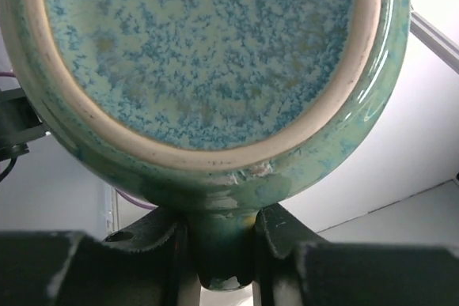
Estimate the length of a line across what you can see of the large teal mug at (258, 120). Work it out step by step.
Physical span: about 9.3 cm
Edges: (43, 120), (375, 120)
Span in pixels = 375 - 43 = 332 px
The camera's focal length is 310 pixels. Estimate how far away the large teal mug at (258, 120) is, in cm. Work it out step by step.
Distance from the camera = focal length * physical span / span in pixels = 310 * 9.3 / 332 = 8.7 cm
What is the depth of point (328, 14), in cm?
8.5
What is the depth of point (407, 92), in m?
1.32
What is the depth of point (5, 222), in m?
0.49
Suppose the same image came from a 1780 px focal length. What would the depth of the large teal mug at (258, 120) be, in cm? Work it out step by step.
Distance from the camera = focal length * physical span / span in pixels = 1780 * 9.3 / 332 = 49.9 cm
